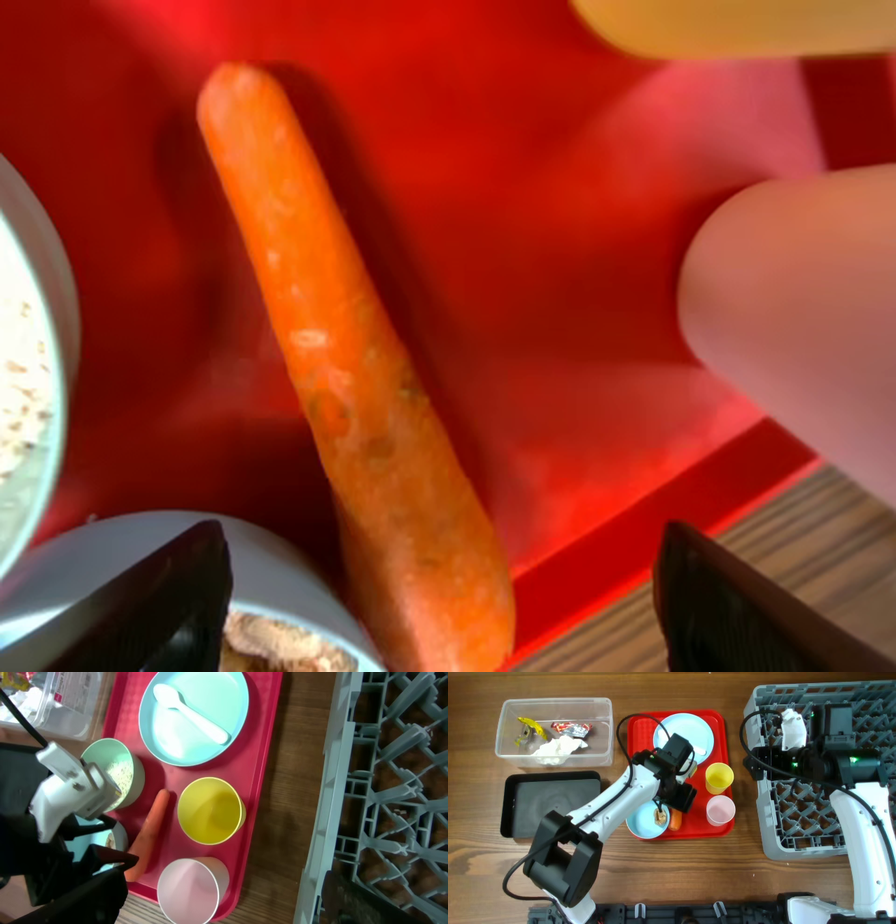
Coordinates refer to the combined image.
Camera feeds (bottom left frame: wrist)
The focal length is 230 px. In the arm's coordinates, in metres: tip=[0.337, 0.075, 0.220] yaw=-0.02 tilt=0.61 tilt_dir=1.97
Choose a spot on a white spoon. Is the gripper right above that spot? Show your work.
White spoon: pixel (191, 717)
Going straight down, the gripper lands at: (267, 841)
Gap right in the image ≈ -0.113 m
Gap up in the image ≈ 0.191 m
Image right, in the arm's axes = (cos(yaw), sin(yaw)) = (cos(-0.02), sin(-0.02)) = (1.000, -0.020)
Image up, in the arm's axes = (-sin(yaw), cos(yaw)) = (0.020, 1.000)
Move = gap right * image right + gap up * image up = -0.113 * (1.000, -0.020) + 0.191 * (0.020, 1.000) = (-0.109, 0.193) m
Target = tip + move = (0.337, 0.075) + (-0.109, 0.193) = (0.228, 0.268) m
Distance to move = sqrt((-0.109)^2 + 0.193^2) = 0.222 m
Lined up (within 0.02 m)? 0.222 >= 0.02, so no
